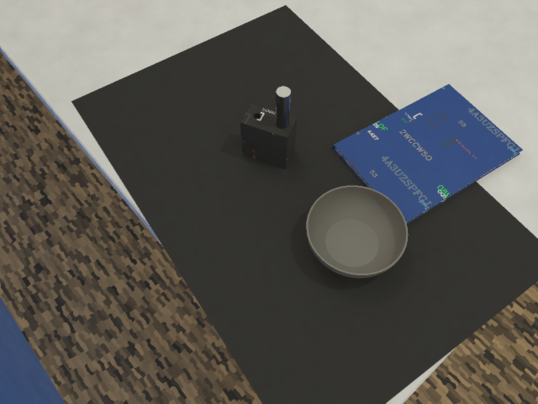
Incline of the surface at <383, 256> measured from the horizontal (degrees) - 41°
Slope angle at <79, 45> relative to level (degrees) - 0°
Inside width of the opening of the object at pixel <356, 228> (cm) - 10.7 cm
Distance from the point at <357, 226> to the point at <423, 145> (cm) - 15.0 cm
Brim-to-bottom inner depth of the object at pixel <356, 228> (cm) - 3.5 cm
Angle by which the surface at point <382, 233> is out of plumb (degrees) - 51°
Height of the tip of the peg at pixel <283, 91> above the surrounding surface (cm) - 5.3 cm
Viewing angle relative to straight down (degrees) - 31°
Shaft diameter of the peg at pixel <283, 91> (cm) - 1.6 cm
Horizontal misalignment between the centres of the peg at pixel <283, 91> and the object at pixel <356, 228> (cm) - 14.8 cm
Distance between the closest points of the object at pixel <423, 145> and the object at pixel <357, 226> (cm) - 1.6 cm
